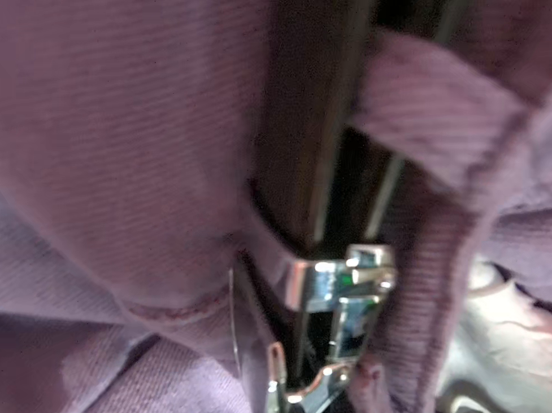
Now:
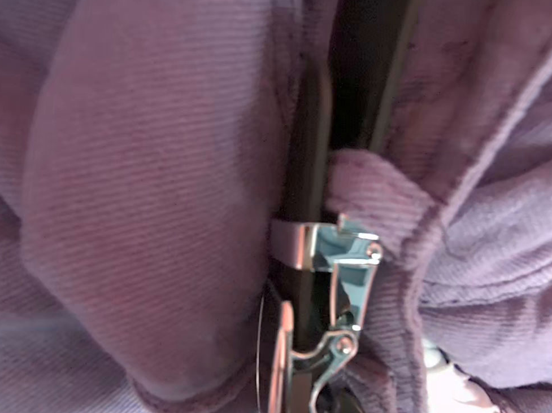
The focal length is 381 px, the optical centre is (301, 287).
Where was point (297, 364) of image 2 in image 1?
moved
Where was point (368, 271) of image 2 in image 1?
moved
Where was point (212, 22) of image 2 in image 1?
out of view
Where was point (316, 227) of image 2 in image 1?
moved
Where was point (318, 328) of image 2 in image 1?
moved
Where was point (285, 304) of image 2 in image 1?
moved
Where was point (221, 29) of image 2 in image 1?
out of view
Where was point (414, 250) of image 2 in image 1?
moved
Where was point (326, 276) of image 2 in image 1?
moved
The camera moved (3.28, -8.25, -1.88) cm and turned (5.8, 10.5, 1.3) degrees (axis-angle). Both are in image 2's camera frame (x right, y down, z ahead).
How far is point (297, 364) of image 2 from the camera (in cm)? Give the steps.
In image 1: it moved, so can't triangulate
Depth ≈ 7.8 cm
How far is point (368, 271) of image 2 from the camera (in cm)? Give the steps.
In image 1: it moved, so can't triangulate
Depth ≈ 7.7 cm
